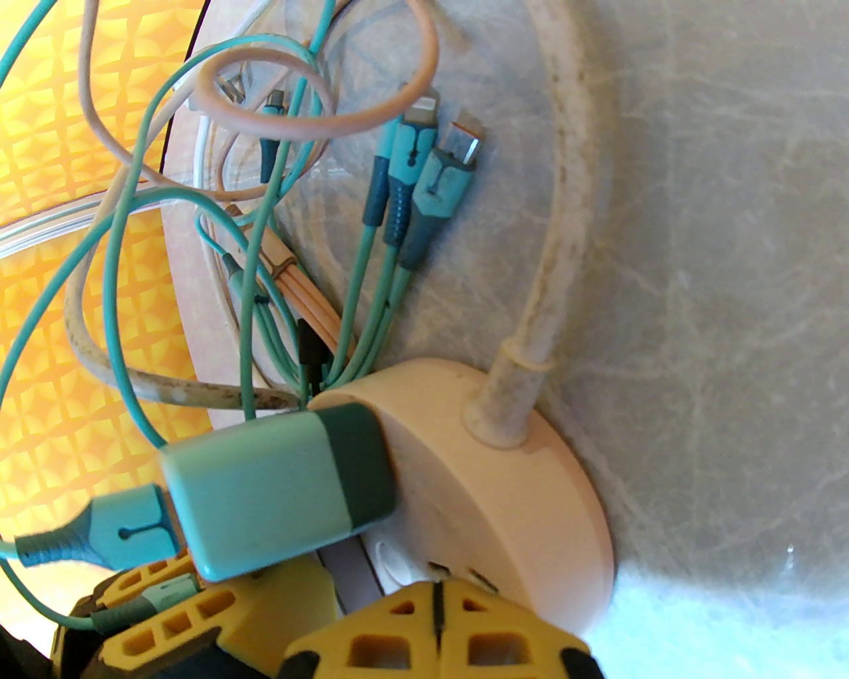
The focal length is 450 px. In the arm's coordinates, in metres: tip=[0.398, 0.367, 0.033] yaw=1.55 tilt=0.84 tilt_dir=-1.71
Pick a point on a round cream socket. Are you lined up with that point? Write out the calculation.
Round cream socket: at (524, 478)
Going straight down, the gripper lands at: (446, 578)
Error right in the image ~ 0.008 m
Error up in the image ~ 0.026 m
Image right, in the arm's axes = (cos(yaw), sin(yaw)) = (cos(1.55), sin(1.55)) = (0.021, 1.000)
Image up, in the arm's axes = (-sin(yaw), cos(yaw)) = (-1.000, 0.021)
Move = error right * image right + error up * image up = 0.008 * (0.021, 1.000) + 0.026 * (-1.000, 0.021) = (-0.026, 0.009) m
Goal = tip + move = (0.398, 0.367) + (-0.026, 0.009) = (0.372, 0.376) m
Distance to move = sqrt((-0.026)**2 + 0.009**2) = 0.028 m
Lined up (within 0.02 m)? 0.028 >= 0.02, so no
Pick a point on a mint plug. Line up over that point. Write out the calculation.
Mint plug: at (264, 491)
Going straight down, the gripper lands at: (446, 578)
Error right in the image ~ -0.019 m
Error up in the image ~ 0.029 m
Image right, in the arm's axes = (cos(yaw), sin(yaw)) = (cos(1.55), sin(1.55)) = (0.021, 1.000)
Image up, in the arm's axes = (-sin(yaw), cos(yaw)) = (-1.000, 0.021)
Move = error right * image right + error up * image up = -0.019 * (0.021, 1.000) + 0.029 * (-1.000, 0.021) = (-0.029, -0.018) m
Goal = tip + move = (0.398, 0.367) + (-0.029, -0.018) = (0.369, 0.349) m
Distance to move = sqrt((-0.029)**2 + (-0.018)**2) = 0.034 m
Lined up before moving (within 0.02 m)? 0.034 >= 0.02, so no
